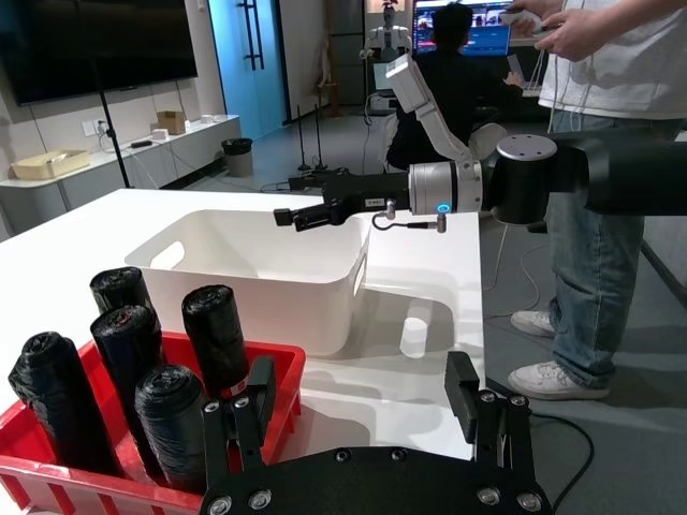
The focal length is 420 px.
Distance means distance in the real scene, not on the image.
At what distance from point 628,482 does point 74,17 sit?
11.048 feet

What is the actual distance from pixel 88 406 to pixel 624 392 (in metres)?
1.403

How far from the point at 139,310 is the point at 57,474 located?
13.2cm

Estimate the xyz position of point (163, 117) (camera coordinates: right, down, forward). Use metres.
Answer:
(-1.367, -1.091, 3.190)

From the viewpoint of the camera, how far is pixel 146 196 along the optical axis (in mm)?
1106

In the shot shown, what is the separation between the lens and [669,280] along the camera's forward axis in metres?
1.744

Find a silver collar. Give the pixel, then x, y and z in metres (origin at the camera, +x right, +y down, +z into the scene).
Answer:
(447, 187), at (0.108, -0.076, 0.437)

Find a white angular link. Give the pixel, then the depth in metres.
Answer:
(424, 103), 0.385 metres

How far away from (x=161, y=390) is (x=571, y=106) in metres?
1.001

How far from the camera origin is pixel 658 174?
1.224ft

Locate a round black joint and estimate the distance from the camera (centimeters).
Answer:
[526, 176], 41.5 centimeters

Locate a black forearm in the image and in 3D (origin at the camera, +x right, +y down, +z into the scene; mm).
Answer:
(633,176), at (263, -76, 378)

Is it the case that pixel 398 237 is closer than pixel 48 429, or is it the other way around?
pixel 48 429

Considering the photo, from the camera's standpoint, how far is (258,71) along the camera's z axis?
4509 millimetres

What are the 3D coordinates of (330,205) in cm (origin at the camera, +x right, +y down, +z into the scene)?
(-1.4, -5.8, 44.5)

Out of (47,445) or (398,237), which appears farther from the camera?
(398,237)

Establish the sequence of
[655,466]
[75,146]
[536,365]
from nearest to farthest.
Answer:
1. [655,466]
2. [536,365]
3. [75,146]

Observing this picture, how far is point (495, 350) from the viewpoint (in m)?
1.399

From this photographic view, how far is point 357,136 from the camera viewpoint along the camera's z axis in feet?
15.018

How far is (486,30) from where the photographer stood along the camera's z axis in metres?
3.247

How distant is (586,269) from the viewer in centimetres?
103.1
